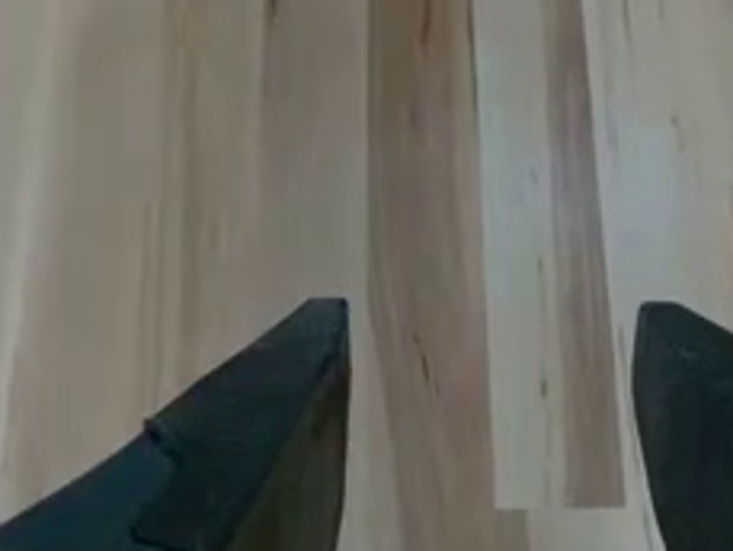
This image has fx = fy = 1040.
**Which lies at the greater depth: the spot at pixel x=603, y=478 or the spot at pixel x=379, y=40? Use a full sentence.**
Comparing the spot at pixel x=379, y=40 and the spot at pixel x=603, y=478, the more distant object is the spot at pixel x=379, y=40.

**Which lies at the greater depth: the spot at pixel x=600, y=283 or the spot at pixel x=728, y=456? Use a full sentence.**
Comparing the spot at pixel x=728, y=456 and the spot at pixel x=600, y=283, the more distant object is the spot at pixel x=600, y=283.

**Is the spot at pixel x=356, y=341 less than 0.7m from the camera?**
yes

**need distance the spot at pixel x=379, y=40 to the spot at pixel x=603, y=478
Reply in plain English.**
Straight-line distance, the spot at pixel x=379, y=40 to the spot at pixel x=603, y=478: 0.190m.

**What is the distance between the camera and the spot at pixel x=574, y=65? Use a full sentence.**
The distance between the lens and the spot at pixel x=574, y=65 is 0.400m.

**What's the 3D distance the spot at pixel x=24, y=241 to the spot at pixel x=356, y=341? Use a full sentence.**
As the crow flies, the spot at pixel x=24, y=241 to the spot at pixel x=356, y=341 is 0.139m.

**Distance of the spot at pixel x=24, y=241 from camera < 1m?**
yes

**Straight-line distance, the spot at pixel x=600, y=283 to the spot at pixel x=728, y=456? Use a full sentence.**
The actual distance between the spot at pixel x=600, y=283 and the spot at pixel x=728, y=456 is close to 0.297m.

